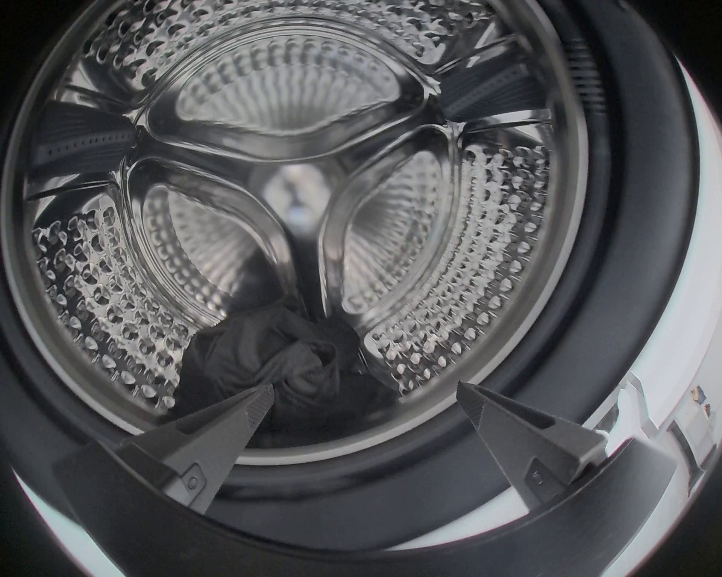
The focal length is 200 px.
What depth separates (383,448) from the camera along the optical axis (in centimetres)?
11.1

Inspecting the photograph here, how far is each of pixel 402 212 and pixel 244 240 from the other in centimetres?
22.8

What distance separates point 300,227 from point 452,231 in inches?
9.54

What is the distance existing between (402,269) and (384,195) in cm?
12.8

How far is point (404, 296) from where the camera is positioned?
0.341m

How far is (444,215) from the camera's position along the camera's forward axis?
0.299 meters

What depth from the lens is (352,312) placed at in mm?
335

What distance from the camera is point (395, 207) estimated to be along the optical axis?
0.275 m

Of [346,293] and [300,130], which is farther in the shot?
[346,293]

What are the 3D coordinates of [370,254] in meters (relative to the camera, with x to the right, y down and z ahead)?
(0.016, -0.052, 0.296)

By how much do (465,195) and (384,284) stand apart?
19.9cm

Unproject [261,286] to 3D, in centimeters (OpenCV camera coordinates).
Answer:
(-14.0, -0.2, 26.1)

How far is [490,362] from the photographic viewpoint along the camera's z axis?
11.8cm

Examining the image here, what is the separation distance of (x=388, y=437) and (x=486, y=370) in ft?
0.279

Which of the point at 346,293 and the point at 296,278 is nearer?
the point at 296,278

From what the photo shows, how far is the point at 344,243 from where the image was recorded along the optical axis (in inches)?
10.21

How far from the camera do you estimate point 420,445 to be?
0.350ft

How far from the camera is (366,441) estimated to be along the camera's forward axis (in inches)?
4.58

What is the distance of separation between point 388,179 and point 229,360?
10.68 inches

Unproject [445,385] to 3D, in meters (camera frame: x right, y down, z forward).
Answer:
(0.068, 0.078, 0.138)

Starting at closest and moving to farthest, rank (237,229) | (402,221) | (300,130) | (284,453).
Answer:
(284,453)
(300,130)
(237,229)
(402,221)

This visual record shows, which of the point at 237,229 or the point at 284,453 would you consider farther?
the point at 237,229

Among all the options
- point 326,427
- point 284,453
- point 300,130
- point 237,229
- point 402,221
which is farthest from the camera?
point 402,221
